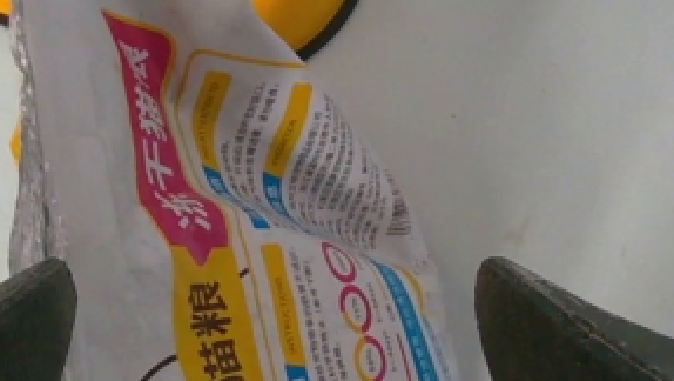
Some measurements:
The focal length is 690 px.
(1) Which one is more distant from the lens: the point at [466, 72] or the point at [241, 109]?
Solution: point at [466, 72]
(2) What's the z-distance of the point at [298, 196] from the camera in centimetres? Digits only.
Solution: 28.0
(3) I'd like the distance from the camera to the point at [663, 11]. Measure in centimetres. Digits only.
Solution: 46.7
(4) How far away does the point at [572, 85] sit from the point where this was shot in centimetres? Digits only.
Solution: 45.5
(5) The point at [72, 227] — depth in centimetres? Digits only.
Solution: 16.2
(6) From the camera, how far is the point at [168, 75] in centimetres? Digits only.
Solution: 23.3
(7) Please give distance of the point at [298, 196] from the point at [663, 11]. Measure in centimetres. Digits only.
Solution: 31.8
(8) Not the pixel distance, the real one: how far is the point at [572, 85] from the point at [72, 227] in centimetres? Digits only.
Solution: 37.1
